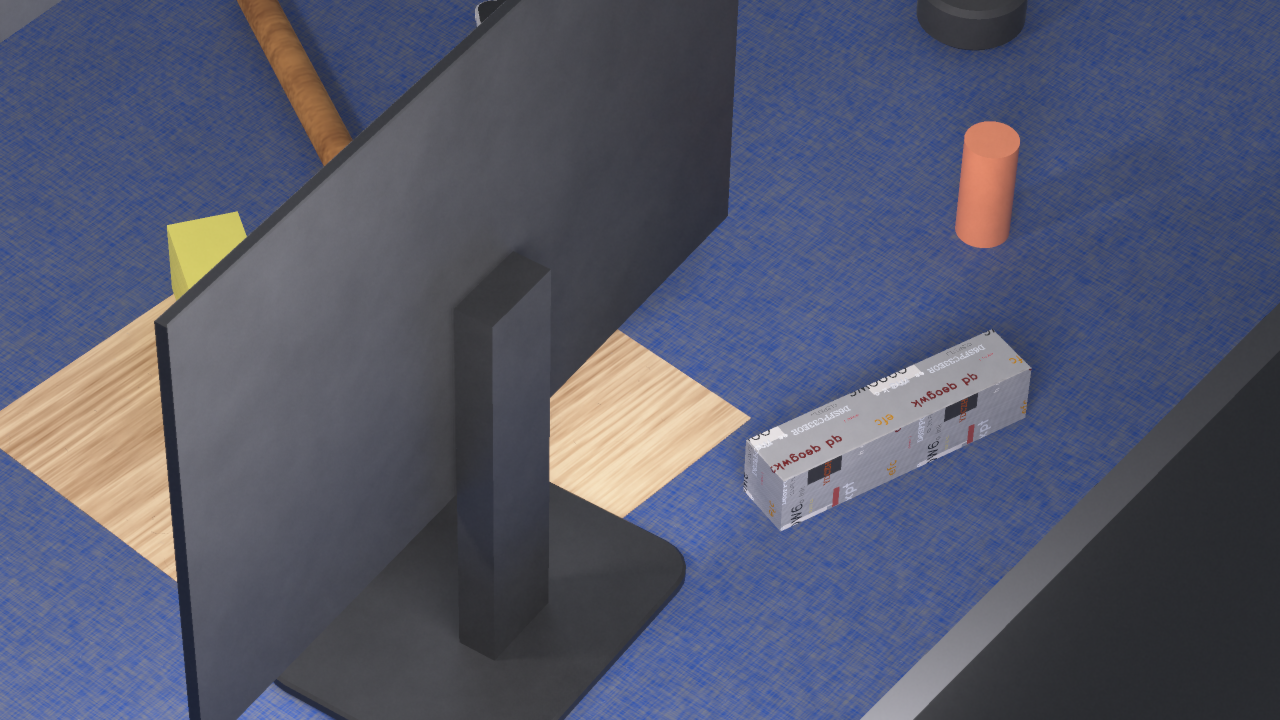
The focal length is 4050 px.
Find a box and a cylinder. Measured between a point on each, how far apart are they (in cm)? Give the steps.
Box: at (885, 429), depth ≈ 243.7 cm
Cylinder: at (987, 184), depth ≈ 257.9 cm
Gap in the image plane ≈ 17.0 cm
Depth gap = 257.9 - 243.7 = 14.2 cm
Total distance = sqrt(gap in the image plane^2 + depth gap^2) = sqrt(17.0^2 + 14.2^2) = 22.2 cm
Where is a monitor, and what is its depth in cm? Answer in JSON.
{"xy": [441, 377], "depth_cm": 219.0}
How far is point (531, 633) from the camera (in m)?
2.361
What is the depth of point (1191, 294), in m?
2.591
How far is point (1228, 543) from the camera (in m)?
2.255
